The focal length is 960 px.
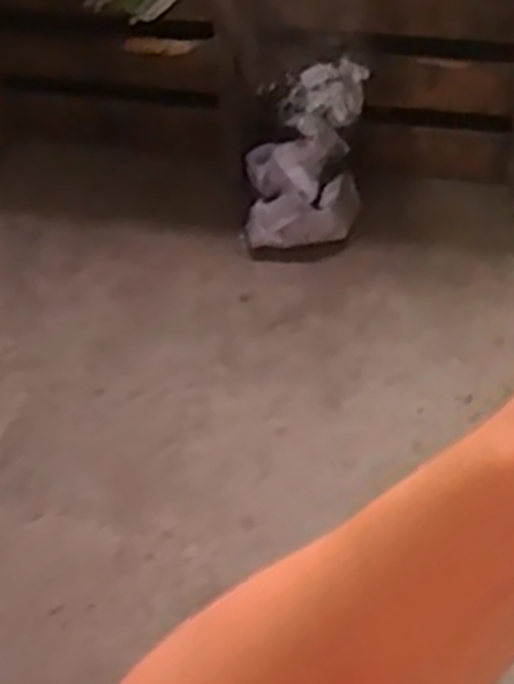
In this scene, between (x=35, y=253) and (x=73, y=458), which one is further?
(x=35, y=253)

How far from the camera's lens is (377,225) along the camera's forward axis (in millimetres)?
1496

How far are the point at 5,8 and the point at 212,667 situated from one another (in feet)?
4.84

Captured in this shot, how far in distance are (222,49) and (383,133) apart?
0.29 metres

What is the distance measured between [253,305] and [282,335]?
7.0 centimetres

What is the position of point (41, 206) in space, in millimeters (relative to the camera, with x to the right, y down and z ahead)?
(-350, -224, 1589)

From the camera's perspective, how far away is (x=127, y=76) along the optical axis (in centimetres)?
156.8

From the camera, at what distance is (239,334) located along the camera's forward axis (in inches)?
57.71

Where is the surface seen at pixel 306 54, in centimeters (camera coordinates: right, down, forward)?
(7.2, -43.0, 139.5)

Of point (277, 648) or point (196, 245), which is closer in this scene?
point (277, 648)

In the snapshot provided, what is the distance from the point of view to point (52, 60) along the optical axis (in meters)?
1.58

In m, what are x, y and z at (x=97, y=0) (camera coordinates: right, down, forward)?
(-0.256, -0.543, 1.499)

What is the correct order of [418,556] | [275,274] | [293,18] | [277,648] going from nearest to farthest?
[418,556]
[277,648]
[293,18]
[275,274]

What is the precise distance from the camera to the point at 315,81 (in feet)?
4.66

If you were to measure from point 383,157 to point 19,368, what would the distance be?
64.6 cm

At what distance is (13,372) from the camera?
4.801 feet

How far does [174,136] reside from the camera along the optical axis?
5.087 feet

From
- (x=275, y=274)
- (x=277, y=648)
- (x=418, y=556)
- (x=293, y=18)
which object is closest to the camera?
(x=418, y=556)

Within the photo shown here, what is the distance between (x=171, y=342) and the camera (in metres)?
1.47

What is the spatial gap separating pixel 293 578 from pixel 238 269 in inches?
48.83

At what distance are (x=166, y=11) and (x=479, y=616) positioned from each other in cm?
141.0

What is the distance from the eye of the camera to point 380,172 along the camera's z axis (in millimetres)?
1525
